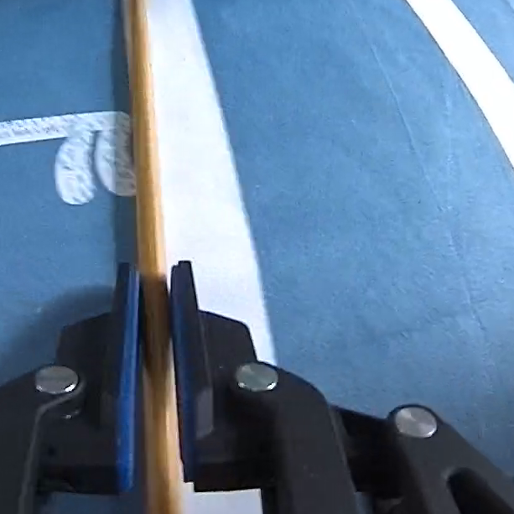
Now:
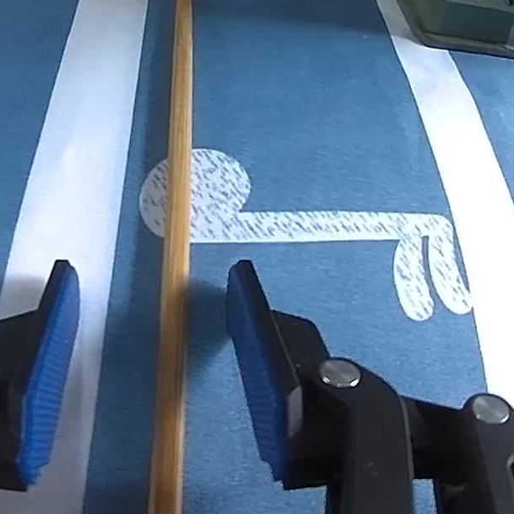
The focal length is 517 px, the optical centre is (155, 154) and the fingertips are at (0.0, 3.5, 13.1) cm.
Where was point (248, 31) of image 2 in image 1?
out of view
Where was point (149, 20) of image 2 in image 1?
out of view
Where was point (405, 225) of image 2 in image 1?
[77, 123]
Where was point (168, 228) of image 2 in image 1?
out of view
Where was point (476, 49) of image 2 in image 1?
out of view
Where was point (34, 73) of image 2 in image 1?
out of view
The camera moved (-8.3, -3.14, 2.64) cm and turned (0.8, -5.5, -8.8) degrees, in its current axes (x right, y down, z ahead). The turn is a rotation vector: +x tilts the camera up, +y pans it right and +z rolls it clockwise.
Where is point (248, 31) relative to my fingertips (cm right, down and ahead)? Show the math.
Same point in image 1: out of view, so can't triangulate
Depth: about 19.6 cm
Right of the camera: about 3.7 cm
Down from the camera: about -4.8 cm
From the fingertips = (right, down, depth) - fingertips = (3.7, -4.8, 19.6) - (0.0, 3.5, 13.1) = (3.7, -8.3, 6.5) cm
Between the fingers? no
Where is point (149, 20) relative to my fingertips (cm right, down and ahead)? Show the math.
Same point in image 1: out of view, so can't triangulate
Depth: about 19.9 cm
Right of the camera = (x - centre x) * depth / focal length = (149 - 155) * 19.9 / 517 = -0.2 cm
Down from the camera = (y - centre y) * depth / focal length = (20 - 154) * 19.9 / 517 = -5.2 cm
From the fingertips = (right, down, depth) - fingertips = (-0.2, -5.2, 19.9) - (0.0, 3.5, 13.1) = (-0.2, -8.7, 6.8) cm
Between the fingers? no
